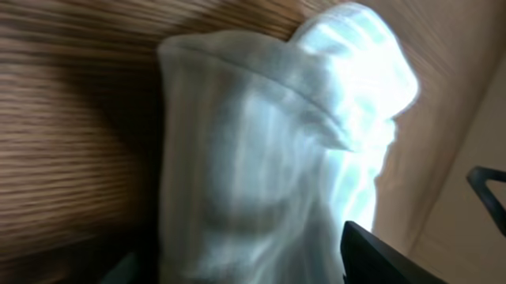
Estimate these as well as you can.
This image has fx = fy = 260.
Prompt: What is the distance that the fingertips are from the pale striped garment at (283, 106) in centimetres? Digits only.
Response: 4.8

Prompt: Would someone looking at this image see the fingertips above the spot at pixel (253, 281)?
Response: yes

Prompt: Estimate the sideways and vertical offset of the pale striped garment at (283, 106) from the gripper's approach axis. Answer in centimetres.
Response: right 1.2 and up 4.2

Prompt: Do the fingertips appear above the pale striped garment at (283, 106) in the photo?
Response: no

